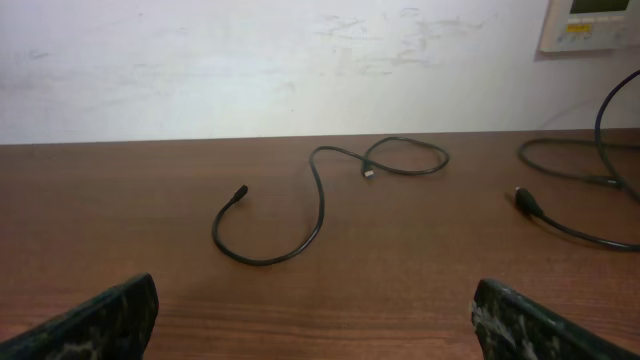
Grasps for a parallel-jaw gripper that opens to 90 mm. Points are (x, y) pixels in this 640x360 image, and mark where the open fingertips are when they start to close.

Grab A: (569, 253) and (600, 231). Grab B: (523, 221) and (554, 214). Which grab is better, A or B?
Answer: B

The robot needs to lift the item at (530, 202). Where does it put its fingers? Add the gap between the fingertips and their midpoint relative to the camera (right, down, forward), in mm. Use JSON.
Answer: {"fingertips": [[511, 217], [545, 201]], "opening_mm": 61, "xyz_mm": [255, 37, 387]}

